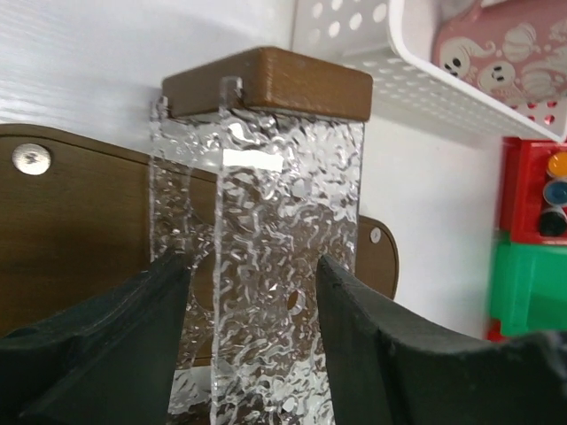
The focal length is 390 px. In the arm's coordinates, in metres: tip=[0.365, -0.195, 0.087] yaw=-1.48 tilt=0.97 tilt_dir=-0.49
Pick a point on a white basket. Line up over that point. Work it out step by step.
White basket: pixel (368, 34)
Spot straight below the gripper: (249, 259)
Error right in the image: about 0.076 m
Error up in the image: about 0.099 m
Image right, in the arm's axes = (cos(yaw), sin(yaw)) = (cos(-1.48), sin(-1.48)) = (0.091, -0.996)
Image up, in the arm's axes = (-sin(yaw), cos(yaw)) = (0.996, 0.091)
Move = error right * image right + error up * image up = 0.076 * (0.091, -0.996) + 0.099 * (0.996, 0.091) = (0.106, -0.067) m
Goal = tip + move = (0.365, -0.195) + (0.106, -0.067) = (0.471, -0.262) m
Length of the move = sqrt(0.106^2 + (-0.067)^2) = 0.125 m
Already lined up (within 0.02 m)? 0.125 >= 0.02, so no
